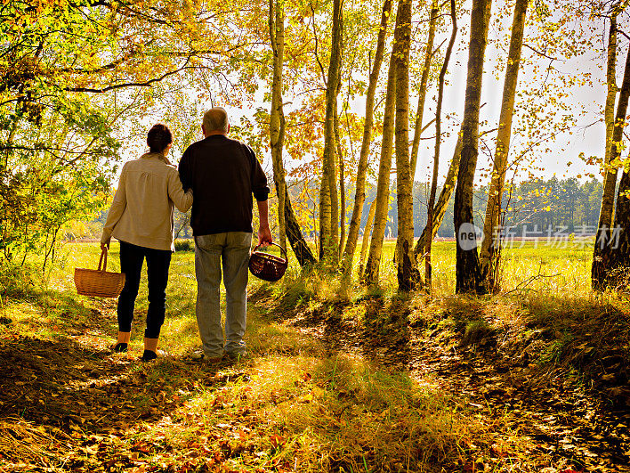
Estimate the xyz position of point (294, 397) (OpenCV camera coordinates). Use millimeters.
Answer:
(-160, 1276, 3497)

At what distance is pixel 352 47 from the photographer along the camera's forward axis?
45.0 feet

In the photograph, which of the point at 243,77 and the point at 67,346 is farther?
the point at 243,77

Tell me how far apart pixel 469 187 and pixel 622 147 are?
1.83m

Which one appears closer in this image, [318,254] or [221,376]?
[221,376]

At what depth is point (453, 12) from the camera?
7.33 m

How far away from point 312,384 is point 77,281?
8.28 feet

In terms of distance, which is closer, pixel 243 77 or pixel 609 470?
pixel 609 470

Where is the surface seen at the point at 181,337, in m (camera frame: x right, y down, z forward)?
(-1.72, 1.30, 5.64)

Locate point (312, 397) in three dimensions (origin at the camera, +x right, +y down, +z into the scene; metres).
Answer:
(-0.02, 1.28, 3.51)

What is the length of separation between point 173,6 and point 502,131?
8.03 meters

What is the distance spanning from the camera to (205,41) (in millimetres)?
12299

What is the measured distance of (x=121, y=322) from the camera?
4.57 m

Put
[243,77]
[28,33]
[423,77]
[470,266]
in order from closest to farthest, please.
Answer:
[28,33]
[470,266]
[423,77]
[243,77]

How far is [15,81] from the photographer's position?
4756 mm

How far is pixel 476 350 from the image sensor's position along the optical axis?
463cm

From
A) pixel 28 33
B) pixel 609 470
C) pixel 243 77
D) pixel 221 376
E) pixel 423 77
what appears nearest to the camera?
pixel 609 470

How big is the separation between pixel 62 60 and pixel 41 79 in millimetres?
1063

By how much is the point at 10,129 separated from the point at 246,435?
542 cm

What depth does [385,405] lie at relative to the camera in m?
3.44

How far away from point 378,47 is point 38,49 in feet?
25.8

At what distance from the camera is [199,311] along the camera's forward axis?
457 cm

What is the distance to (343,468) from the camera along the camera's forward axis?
2597 mm
